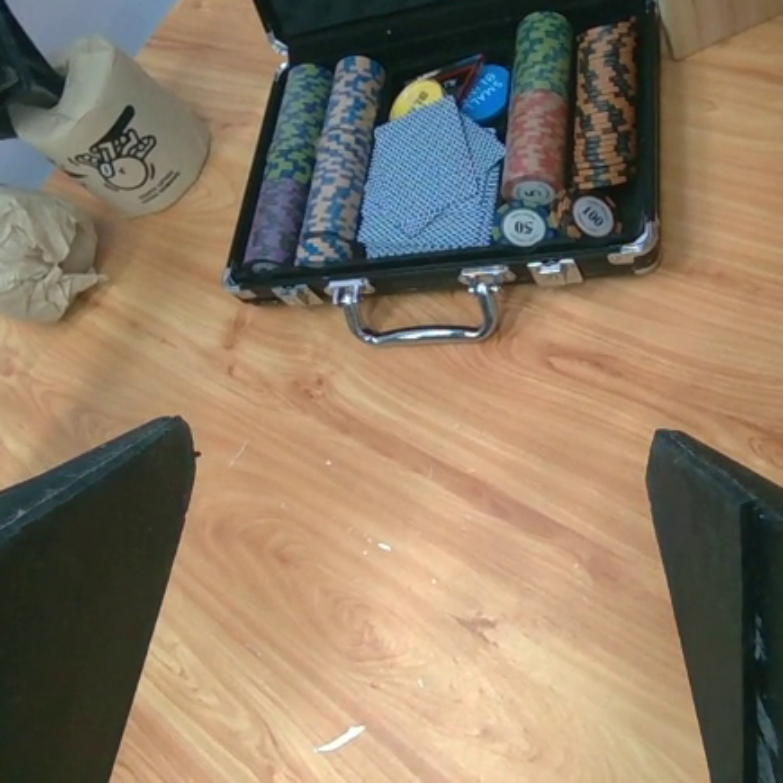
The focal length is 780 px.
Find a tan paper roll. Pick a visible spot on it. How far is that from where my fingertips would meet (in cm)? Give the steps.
Where the fingertips would meet: at (416, 440), depth ≈ 14.9 cm
Tan paper roll: at (123, 135), depth ≈ 59.5 cm
Forward = object depth − fingertip depth = 59.5 − 14.9 = 44.6 cm
Right of the fingertips ≈ -24.5 cm
Down from the fingertips ≈ -18.1 cm
Total distance = √(forward² + right² + down²) = √(44.6² + (-24.5)² + (-18.1)²) = 54.0 cm
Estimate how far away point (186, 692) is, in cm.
46.9
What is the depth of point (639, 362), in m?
0.447
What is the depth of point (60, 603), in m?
0.099
